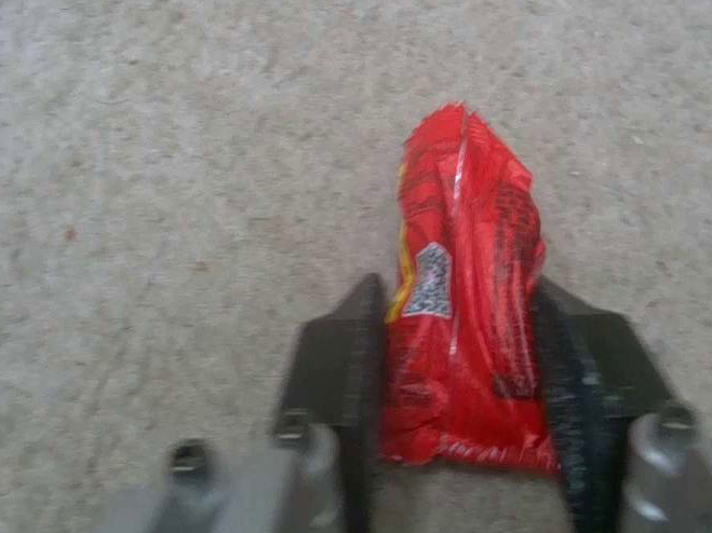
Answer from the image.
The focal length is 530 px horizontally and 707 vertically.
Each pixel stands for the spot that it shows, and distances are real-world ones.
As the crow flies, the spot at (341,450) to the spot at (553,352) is 4.6 cm.
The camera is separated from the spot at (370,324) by 11.1 cm.
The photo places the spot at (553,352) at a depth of 10.3 cm.
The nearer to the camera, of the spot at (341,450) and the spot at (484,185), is the spot at (341,450).
